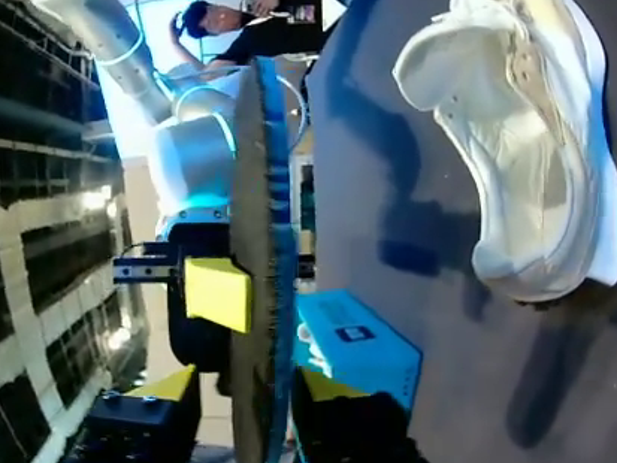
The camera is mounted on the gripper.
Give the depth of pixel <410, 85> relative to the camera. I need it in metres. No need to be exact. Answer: I'd say 0.16 m.
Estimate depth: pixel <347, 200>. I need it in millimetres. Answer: Depth: 738 mm.
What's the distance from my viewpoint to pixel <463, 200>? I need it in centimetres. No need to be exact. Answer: It's roughly 34 cm from the lens.
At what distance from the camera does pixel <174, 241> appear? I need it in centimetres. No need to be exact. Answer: Close to 20 cm.
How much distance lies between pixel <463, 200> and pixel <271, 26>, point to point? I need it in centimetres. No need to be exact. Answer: About 131 cm, straight-line.
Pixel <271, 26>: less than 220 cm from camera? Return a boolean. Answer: true
